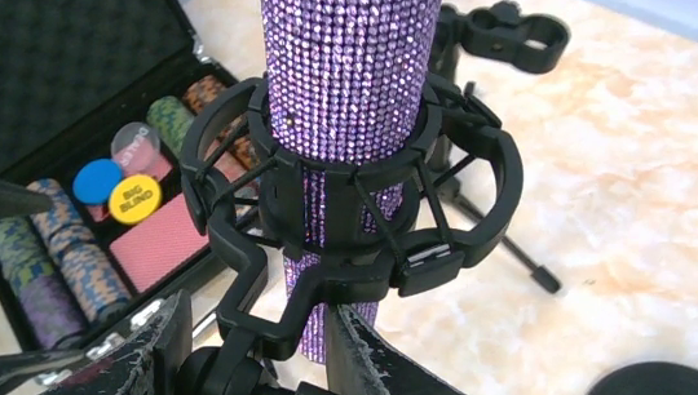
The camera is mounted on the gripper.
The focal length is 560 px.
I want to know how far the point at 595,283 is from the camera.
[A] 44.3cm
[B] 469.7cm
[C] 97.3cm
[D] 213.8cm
[A]
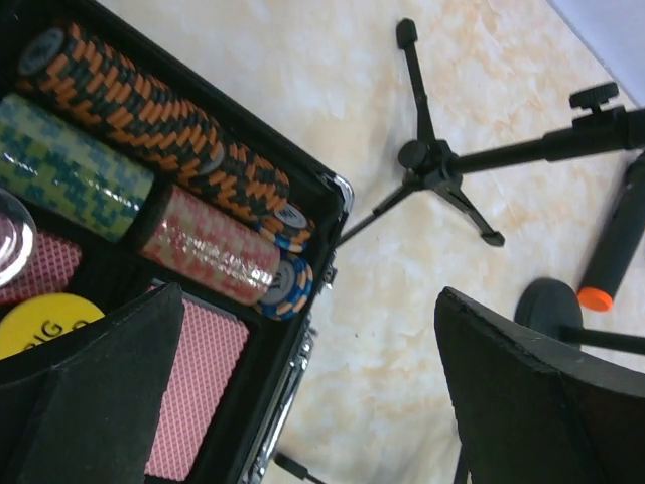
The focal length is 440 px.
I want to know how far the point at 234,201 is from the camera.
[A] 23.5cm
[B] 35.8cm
[A]
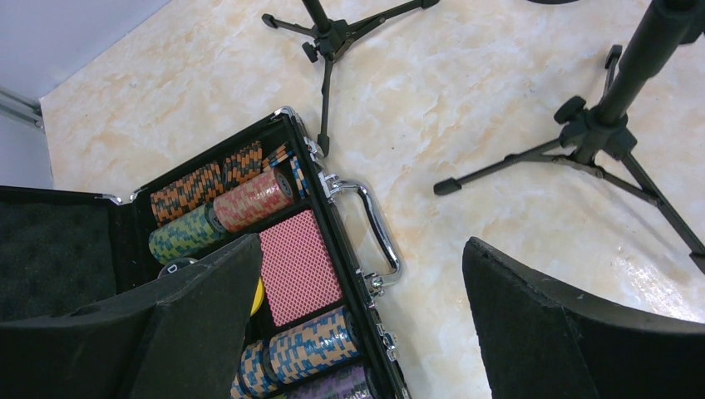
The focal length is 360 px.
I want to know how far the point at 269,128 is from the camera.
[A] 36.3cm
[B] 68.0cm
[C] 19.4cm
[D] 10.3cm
[A]
